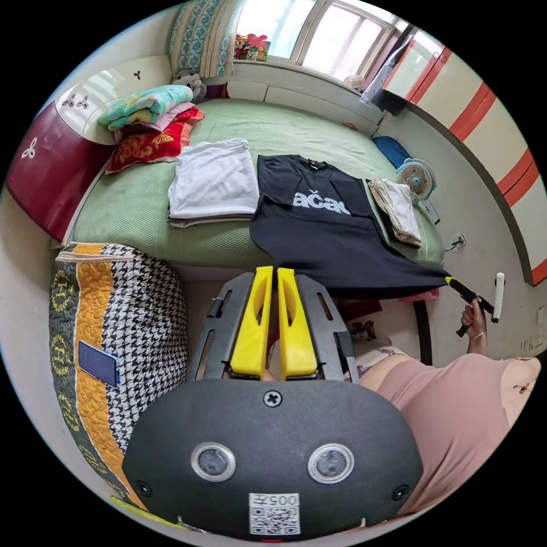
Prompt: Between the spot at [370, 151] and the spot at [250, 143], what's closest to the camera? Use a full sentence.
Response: Of the spot at [250, 143] and the spot at [370, 151], the one nearer the lens is the spot at [250, 143].

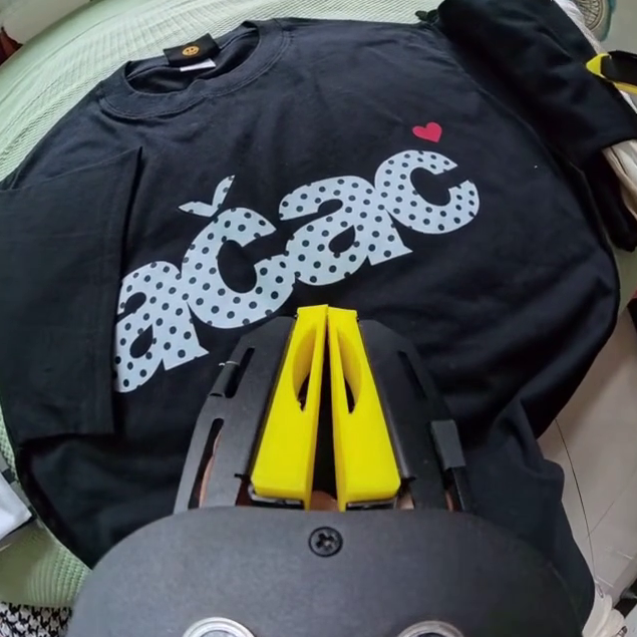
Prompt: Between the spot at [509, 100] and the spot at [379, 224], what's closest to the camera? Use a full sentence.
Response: Of the spot at [379, 224] and the spot at [509, 100], the one nearer the lens is the spot at [379, 224].

